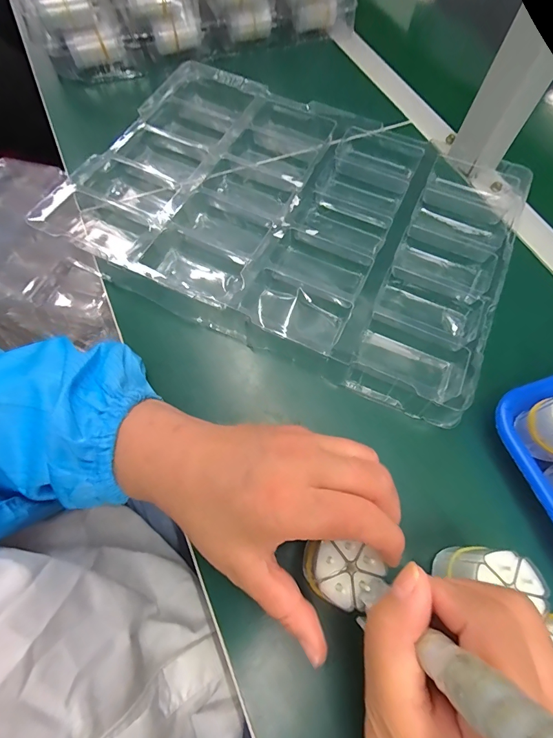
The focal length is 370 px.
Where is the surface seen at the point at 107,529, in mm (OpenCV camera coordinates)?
(-157, 149, 343)

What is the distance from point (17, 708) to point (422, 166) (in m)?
0.499

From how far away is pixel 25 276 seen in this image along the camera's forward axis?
0.534m

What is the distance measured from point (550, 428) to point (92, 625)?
1.040ft

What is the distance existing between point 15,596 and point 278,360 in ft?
0.722

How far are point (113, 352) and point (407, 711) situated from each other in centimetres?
25.6

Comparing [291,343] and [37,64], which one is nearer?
[291,343]

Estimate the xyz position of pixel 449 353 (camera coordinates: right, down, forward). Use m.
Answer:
(0.148, -0.014, 0.315)

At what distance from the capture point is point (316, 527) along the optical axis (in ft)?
0.577

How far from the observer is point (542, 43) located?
300 millimetres

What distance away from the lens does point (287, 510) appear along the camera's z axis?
177mm

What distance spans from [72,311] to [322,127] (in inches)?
15.42

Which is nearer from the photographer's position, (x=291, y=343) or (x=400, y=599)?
(x=400, y=599)

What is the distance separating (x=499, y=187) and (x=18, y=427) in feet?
1.643

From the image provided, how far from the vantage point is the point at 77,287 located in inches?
21.55

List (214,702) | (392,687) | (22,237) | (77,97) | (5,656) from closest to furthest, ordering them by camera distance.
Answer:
(392,687)
(5,656)
(214,702)
(77,97)
(22,237)

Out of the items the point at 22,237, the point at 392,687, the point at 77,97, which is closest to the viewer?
the point at 392,687

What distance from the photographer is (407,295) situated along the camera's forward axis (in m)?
0.341

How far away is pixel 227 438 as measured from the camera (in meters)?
0.226

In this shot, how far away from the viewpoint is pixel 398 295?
1.118 ft

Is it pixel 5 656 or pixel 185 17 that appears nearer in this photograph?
pixel 5 656

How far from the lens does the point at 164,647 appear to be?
0.924ft

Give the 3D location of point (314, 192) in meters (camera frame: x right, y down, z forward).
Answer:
(0.038, -0.176, 0.368)
